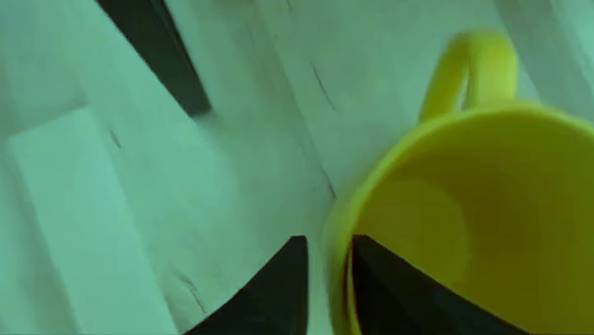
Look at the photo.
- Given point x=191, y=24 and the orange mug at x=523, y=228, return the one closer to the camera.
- The orange mug at x=523, y=228
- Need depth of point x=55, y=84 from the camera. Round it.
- 19 cm
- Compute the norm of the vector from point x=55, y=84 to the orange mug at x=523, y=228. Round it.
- 21 cm
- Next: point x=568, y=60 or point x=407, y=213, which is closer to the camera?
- Point x=407, y=213
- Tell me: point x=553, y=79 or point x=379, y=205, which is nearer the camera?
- Point x=379, y=205
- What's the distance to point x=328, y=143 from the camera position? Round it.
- 20 cm
